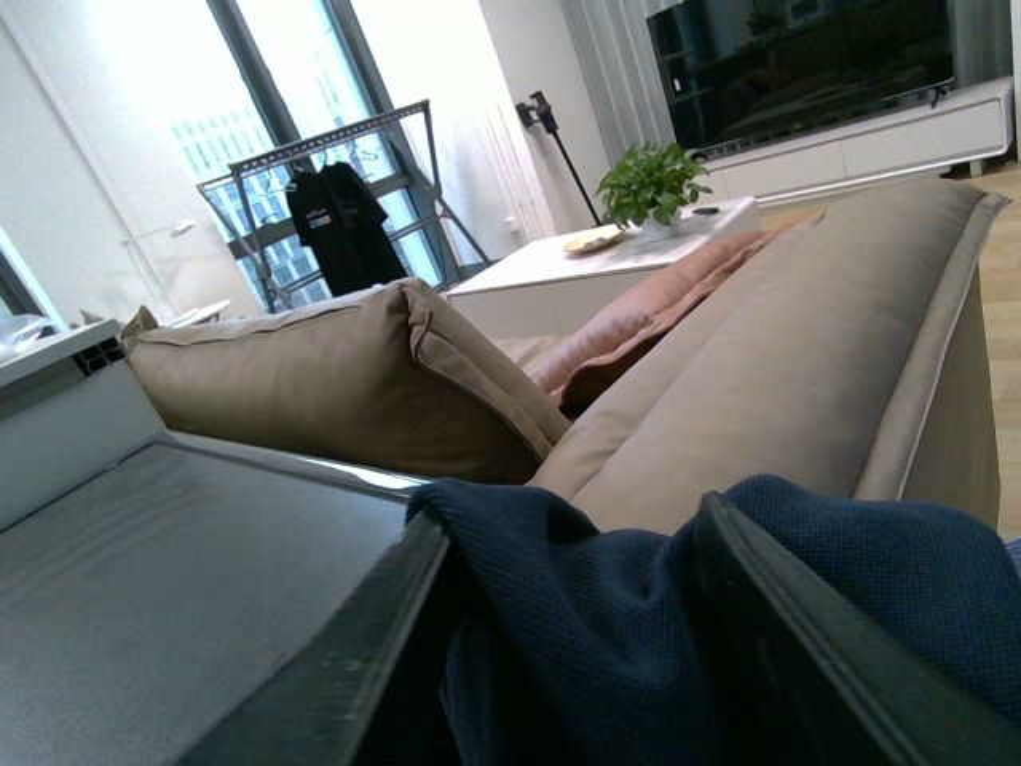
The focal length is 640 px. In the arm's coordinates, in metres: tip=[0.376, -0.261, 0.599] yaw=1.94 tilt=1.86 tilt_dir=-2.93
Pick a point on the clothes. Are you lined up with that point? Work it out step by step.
Clothes: pixel (591, 624)
Spot straight below the gripper: (587, 534)
Offset right in the image ≈ -0.004 m
Offset up in the image ≈ -0.018 m
Image right, in the arm's axes = (cos(yaw), sin(yaw)) = (cos(1.94), sin(1.94)) = (-0.361, 0.933)
Image up, in the arm's axes = (-sin(yaw), cos(yaw)) = (-0.933, -0.361)
Move = offset right * image right + offset up * image up = -0.004 * (-0.361, 0.933) + (-0.018) * (-0.933, -0.361) = (0.018, 0.003) m
New position = tip + move = (0.376, -0.261) + (0.018, 0.003) = (0.394, -0.258) m
Length of the move = sqrt(0.018^2 + 0.003^2) = 0.018 m
Lined up (within 0.02 m)? 0.018 < 0.02, so yes
